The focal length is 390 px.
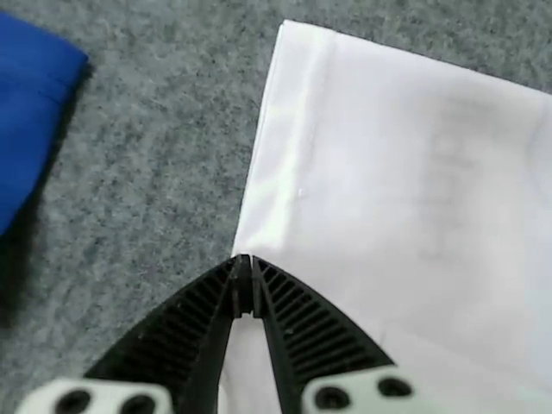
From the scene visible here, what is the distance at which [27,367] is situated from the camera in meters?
0.132

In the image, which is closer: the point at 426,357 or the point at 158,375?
the point at 158,375

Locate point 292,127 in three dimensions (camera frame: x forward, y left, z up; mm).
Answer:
(139, -9, 27)

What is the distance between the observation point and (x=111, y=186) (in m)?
0.135

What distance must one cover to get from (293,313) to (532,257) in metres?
0.101

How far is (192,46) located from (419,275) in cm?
11.4

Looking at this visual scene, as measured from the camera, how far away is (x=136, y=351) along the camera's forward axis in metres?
0.085

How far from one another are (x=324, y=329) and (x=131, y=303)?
2.89 inches

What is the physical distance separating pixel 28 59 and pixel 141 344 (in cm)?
9.9

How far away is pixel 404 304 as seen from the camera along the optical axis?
141mm

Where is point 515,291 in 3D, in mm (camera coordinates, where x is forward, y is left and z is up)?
(143, -90, -32)

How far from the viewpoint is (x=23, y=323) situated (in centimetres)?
13.2

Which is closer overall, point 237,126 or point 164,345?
point 164,345

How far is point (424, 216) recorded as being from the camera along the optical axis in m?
0.143

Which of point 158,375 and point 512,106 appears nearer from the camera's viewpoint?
point 158,375

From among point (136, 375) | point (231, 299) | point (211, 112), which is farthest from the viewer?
point (211, 112)

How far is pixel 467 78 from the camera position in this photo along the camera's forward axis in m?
0.147

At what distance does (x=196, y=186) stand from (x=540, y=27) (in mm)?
144

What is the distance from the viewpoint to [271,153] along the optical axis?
0.454 ft

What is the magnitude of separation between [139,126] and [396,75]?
0.306ft

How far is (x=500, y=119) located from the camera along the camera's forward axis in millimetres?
148

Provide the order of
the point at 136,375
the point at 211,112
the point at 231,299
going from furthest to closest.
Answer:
the point at 211,112
the point at 231,299
the point at 136,375

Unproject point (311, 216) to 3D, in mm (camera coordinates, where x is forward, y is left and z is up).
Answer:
(139, -16, -5)
